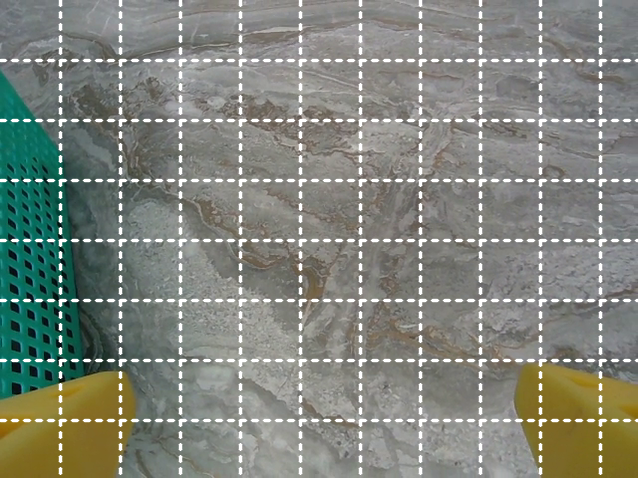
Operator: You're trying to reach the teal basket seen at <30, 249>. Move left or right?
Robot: Left
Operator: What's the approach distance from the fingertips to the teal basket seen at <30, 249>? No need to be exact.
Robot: 5in
